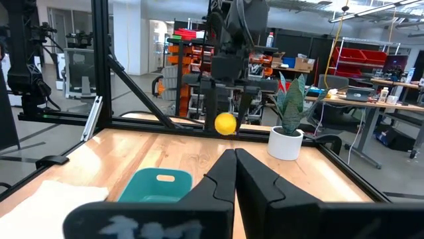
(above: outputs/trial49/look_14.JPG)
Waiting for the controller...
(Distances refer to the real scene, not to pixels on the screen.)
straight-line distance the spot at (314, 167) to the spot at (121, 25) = 5.21 metres
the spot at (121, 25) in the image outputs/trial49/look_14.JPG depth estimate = 4.70 metres
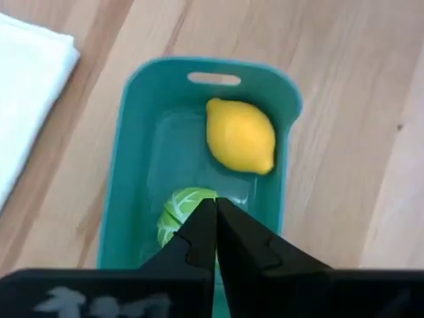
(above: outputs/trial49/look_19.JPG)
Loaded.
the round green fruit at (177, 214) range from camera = 0.17 metres
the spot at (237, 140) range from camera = 0.18 metres
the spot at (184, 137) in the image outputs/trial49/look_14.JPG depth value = 0.70 metres
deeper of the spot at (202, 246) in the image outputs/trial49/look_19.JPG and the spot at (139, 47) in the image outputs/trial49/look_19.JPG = the spot at (139, 47) in the image outputs/trial49/look_19.JPG
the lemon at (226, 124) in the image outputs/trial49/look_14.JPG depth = 0.40 metres
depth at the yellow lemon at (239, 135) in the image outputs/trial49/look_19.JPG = 0.18 metres
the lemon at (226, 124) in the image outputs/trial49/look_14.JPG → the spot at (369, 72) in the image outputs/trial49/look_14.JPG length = 4.35 metres
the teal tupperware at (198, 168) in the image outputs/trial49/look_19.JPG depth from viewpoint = 0.21 metres
